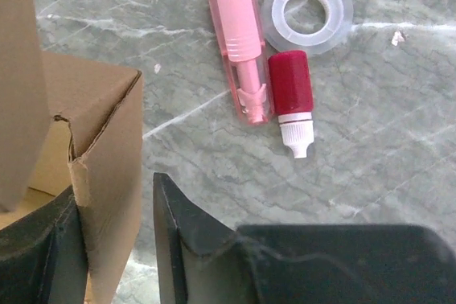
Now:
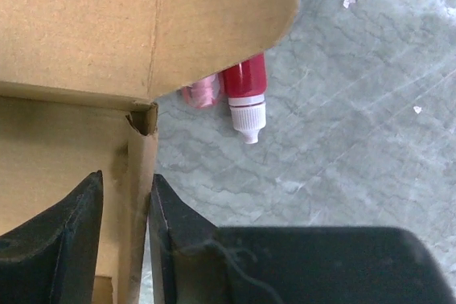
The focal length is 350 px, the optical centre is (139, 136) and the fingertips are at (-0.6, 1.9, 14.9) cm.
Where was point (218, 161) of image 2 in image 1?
[269, 176]
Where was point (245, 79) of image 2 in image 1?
[291, 96]
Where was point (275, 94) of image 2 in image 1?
[325, 119]
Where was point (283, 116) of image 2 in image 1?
[335, 140]
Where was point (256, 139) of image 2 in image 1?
[304, 154]
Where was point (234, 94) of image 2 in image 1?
[282, 111]
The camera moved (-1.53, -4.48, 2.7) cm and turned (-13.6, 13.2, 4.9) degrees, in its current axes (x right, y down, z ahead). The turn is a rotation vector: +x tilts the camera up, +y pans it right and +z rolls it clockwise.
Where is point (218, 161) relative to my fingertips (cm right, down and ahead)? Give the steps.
In image 1: (269, 176)
Lens distortion: small
Without the rotation = (269, 176) rotated by (13.6, -13.2, -4.9) degrees = (182, 85)
Parallax in y = 85 − 161 = -76 px
Pixels from centre = 85 − 136 = -51 px
Depth = (focal length × move down − pixels from centre × move ahead) ÷ parallax = (350 × (-4.48) − (-51) × 2.7) ÷ (-76) = (-1568 − (-137.7)) ÷ (-76) = -1430.3 ÷ (-76) = 18.8 cm
Right of the camera = (x − centre x) × depth ÷ focal length = (218 − 139) × 18.8 ÷ 350 = 4.2 cm
Down from the camera = (y − centre y) × depth ÷ focal length = (161 − 136) × 18.8 ÷ 350 = 1.3 cm
Offset = (right, down, depth) − fingertips = (4.2, 1.3, 18.8) − (-0.6, 1.9, 14.9) = (4.8, -0.6, 3.9) cm
Between the fingers? no
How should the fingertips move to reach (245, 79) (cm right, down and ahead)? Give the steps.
In image 1: (291, 96)
Lens distortion: small
Without the rotation = (291, 96) rotated by (13.6, -13.2, -4.9) degrees = (201, 4)
Parallax in y = 4 − 79 = -75 px
Pixels from centre = 4 − 136 = -132 px
Depth = (focal length × move down − pixels from centre × move ahead) ÷ parallax = (350 × (-4.48) − (-132) × 2.7) ÷ (-75) = (-1568 − (-356.4)) ÷ (-75) = -1211.6 ÷ (-75) = 16.2 cm
Right of the camera = (x − centre x) × depth ÷ focal length = (245 − 139) × 16.2 ÷ 350 = 4.9 cm
Down from the camera = (y − centre y) × depth ÷ focal length = (79 − 136) × 16.2 ÷ 350 = -2.6 cm
Offset = (right, down, depth) − fingertips = (4.9, -2.6, 16.2) − (-0.6, 1.9, 14.9) = (5.5, -4.5, 1.3) cm
Between the fingers? no
